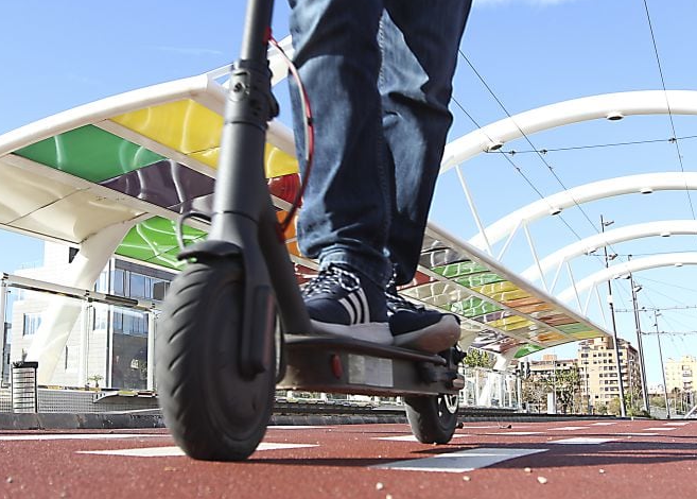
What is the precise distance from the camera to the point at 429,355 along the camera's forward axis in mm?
2482

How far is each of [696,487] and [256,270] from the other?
2.63ft

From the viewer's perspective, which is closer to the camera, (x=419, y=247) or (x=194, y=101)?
(x=419, y=247)

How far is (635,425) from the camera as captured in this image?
10.3 metres

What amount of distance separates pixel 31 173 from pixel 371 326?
10.7 metres

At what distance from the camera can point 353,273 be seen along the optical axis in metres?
2.18

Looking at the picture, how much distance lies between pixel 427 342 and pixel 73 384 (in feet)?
33.9

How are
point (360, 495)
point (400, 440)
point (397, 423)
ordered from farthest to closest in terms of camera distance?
1. point (397, 423)
2. point (400, 440)
3. point (360, 495)

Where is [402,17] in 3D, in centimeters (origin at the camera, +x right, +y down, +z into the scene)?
(14, -62, 260)

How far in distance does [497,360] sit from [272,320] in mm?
42750

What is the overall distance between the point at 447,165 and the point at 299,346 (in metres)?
20.5

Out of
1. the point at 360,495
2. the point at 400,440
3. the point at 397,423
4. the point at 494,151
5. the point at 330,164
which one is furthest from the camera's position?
the point at 494,151

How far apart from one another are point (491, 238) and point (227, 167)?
2662cm

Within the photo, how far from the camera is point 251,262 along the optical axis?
1.72 meters

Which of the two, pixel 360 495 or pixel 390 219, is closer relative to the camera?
pixel 360 495

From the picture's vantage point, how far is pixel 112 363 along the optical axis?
11622 mm

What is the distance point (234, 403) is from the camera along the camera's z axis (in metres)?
1.68

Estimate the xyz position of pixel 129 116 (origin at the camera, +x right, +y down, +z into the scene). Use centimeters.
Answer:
(-236, -145, 1084)

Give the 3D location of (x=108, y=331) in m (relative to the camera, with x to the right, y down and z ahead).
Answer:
(-2.95, 1.01, 12.55)

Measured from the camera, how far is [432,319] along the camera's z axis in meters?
2.42

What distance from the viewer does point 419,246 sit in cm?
258

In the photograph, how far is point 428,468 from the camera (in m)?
1.81

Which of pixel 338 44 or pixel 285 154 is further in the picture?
pixel 285 154
